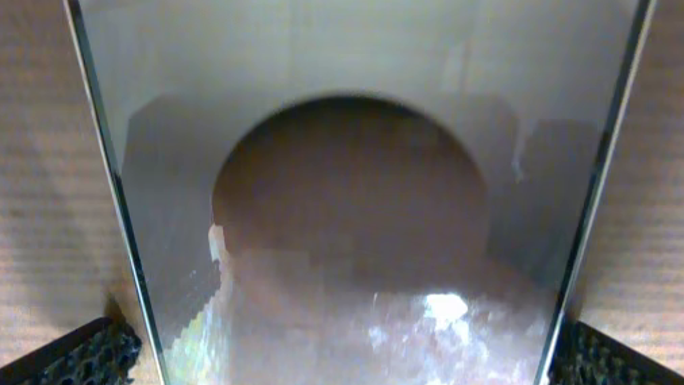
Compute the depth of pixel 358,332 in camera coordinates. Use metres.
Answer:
Roughly 0.087 m.
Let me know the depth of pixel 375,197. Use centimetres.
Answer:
Somewhere near 7.5 cm.
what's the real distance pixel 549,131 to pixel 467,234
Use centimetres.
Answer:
approx 2.2 cm
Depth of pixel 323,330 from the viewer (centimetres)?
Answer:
Estimated at 8.7 cm.
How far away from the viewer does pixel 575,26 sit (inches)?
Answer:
It's 2.5 in away.
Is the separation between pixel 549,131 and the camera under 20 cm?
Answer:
Yep.
